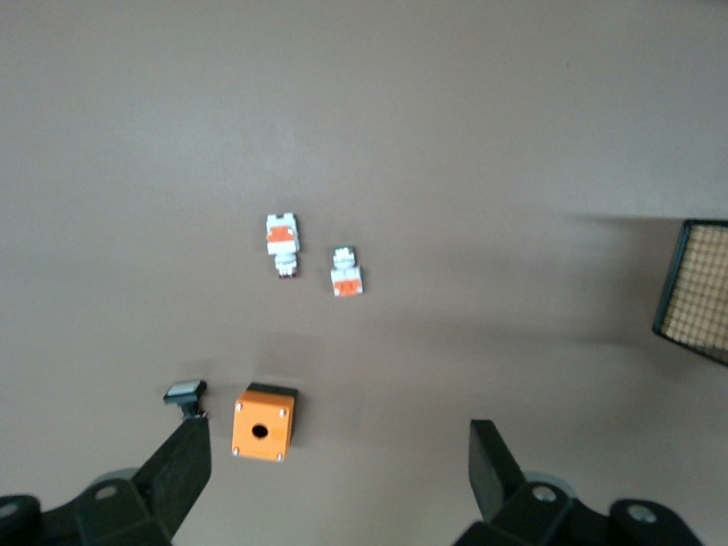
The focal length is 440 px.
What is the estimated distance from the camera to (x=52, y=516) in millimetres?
104

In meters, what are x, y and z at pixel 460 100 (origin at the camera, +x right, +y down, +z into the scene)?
(0.118, -0.226, 0.560)

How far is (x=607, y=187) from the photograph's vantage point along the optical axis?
0.569m

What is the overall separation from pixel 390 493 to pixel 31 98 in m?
0.738

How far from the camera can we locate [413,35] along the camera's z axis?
55.0 cm

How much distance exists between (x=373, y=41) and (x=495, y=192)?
0.247 m

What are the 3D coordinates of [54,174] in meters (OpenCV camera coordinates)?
(-0.427, -0.141, 0.594)

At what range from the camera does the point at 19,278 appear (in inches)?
24.37

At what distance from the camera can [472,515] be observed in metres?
0.650

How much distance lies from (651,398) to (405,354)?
35.0cm

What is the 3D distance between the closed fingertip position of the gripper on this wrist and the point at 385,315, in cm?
44.5

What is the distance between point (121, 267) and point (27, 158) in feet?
0.619

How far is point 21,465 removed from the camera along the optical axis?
66.6cm

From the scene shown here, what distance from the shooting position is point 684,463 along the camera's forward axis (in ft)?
2.048

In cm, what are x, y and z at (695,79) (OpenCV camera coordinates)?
(40.8, -24.8, 54.5)

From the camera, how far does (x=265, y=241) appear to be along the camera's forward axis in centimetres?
59.8

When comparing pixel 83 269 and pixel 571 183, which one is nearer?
pixel 571 183

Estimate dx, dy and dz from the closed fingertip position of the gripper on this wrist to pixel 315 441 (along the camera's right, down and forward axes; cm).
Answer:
(-6.5, 17.7, 47.7)

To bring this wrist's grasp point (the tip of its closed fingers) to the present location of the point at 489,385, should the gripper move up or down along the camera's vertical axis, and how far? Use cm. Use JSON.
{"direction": "down", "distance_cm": 8.8}

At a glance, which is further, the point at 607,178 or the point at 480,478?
the point at 607,178

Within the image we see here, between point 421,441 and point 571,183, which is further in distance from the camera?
point 421,441

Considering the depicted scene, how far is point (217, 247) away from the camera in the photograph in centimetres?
60.2

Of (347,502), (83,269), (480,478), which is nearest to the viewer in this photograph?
(480,478)

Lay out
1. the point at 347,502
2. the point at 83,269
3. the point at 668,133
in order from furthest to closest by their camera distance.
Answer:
the point at 347,502, the point at 83,269, the point at 668,133

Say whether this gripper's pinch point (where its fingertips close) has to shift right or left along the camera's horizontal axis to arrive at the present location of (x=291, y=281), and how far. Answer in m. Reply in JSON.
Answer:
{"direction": "left", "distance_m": 0.094}

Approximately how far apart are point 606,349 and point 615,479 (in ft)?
0.647

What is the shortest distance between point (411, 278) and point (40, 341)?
542 mm
